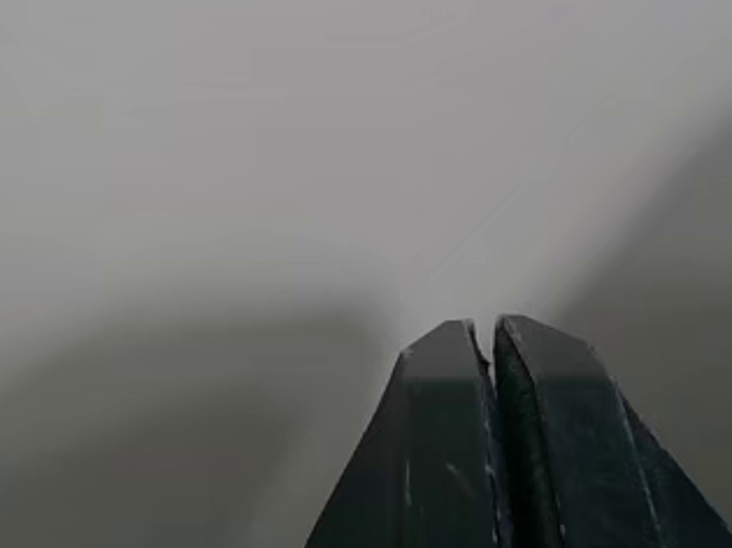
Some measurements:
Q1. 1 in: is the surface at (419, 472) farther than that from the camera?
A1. Yes

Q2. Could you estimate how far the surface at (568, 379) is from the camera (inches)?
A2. 3.0

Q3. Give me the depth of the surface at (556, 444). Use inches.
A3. 2.7

